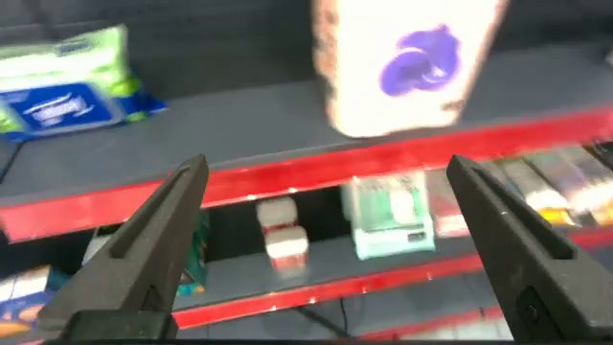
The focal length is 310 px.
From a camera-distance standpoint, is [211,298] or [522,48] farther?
[211,298]

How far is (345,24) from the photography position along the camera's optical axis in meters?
0.25

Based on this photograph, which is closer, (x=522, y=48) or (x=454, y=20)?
(x=454, y=20)

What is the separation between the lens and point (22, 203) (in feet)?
1.04

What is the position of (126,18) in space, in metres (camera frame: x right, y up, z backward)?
(-0.279, 0.248, -0.481)

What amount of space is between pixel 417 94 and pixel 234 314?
56.4 centimetres

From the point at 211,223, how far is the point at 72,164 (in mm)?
426

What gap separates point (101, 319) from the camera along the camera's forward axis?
0.06 m

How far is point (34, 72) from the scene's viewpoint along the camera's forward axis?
31.3 cm

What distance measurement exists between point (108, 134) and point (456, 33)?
39.1 cm

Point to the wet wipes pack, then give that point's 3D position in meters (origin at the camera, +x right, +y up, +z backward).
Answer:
(66,81), at (-0.250, 0.101, -0.323)

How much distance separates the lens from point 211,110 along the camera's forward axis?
398 mm

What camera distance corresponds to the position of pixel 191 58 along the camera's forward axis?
1.572 feet

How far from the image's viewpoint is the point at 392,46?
0.26 metres

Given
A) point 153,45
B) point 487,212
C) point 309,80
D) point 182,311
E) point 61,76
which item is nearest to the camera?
point 487,212

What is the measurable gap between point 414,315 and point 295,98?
0.89m

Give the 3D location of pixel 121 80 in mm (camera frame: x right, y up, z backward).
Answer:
(-203, 108, -340)

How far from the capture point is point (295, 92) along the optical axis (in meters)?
0.42
